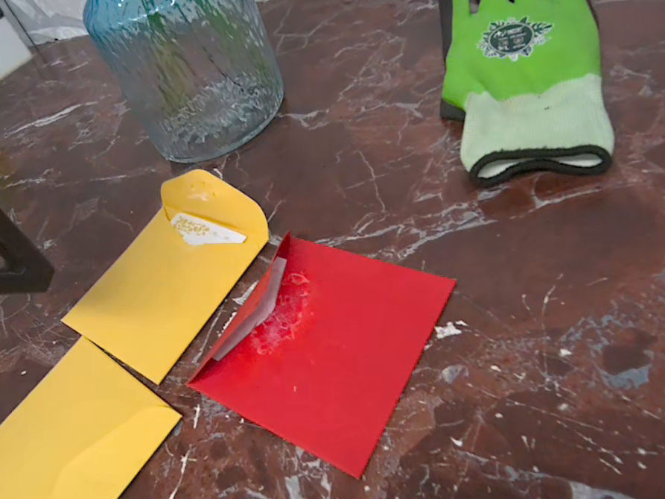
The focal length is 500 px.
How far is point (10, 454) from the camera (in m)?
0.294
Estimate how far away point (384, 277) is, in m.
0.281
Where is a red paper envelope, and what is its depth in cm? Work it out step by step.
Pixel: (312, 359)
Edges: (273, 432), (361, 256)
Apparent size = √((361 − 273)² + (432 − 256)²) = 197 px
Physical size ≈ 10.8 cm
Depth = focal length × physical size / apparent size = 500 × 10.8 / 197 = 27.4 cm
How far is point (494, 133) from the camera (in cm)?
30.8
